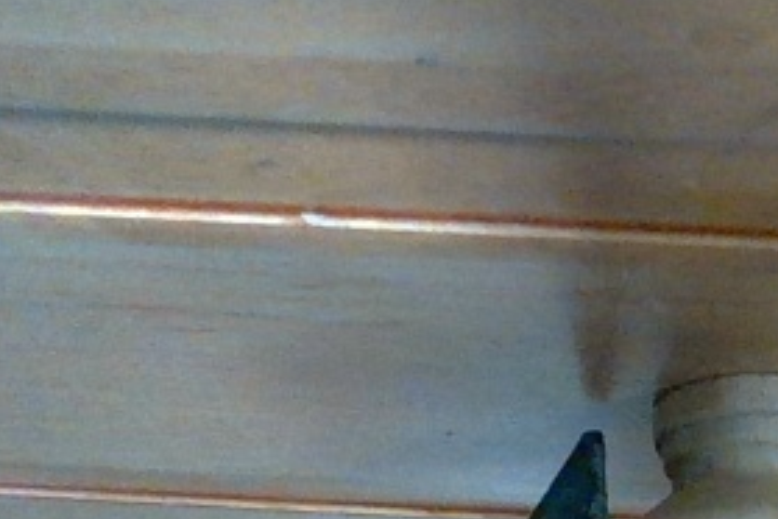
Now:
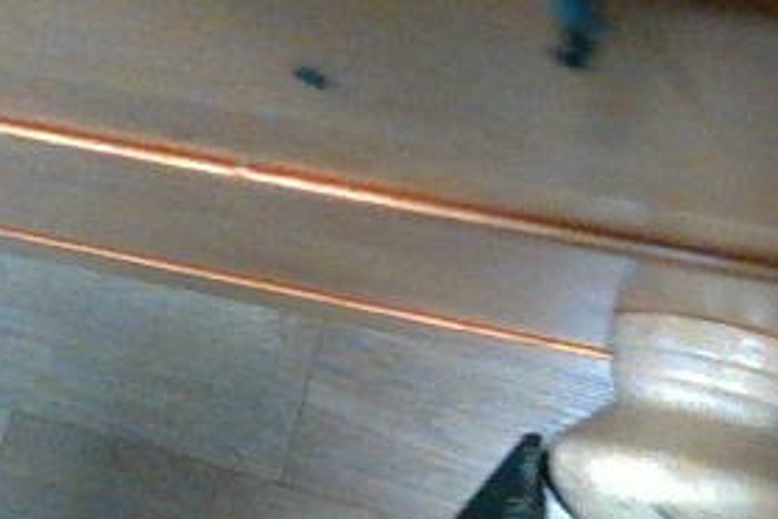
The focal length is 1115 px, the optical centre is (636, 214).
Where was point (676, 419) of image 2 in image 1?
moved
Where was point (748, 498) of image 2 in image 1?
moved
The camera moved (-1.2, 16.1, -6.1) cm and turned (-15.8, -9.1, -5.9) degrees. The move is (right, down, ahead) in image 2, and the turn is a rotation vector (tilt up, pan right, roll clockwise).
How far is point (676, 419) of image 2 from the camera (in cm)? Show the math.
In image 1: it moved, so can't triangulate
Depth by eye ≈ 9.2 cm
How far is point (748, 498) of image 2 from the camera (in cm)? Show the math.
In image 1: it moved, so can't triangulate
Depth by eye ≈ 9.2 cm
